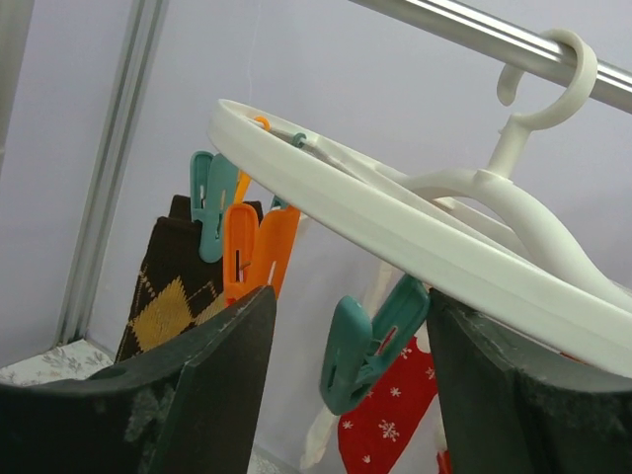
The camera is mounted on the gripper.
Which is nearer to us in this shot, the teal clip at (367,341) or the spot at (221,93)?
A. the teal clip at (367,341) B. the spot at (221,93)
A
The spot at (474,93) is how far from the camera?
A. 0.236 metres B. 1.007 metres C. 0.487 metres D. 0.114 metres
C
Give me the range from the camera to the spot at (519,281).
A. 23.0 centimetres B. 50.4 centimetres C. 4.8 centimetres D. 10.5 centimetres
D
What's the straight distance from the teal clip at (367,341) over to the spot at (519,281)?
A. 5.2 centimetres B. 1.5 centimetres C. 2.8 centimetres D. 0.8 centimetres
A
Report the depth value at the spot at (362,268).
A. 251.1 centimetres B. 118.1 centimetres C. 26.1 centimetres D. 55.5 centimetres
D
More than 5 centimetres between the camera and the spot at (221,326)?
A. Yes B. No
A
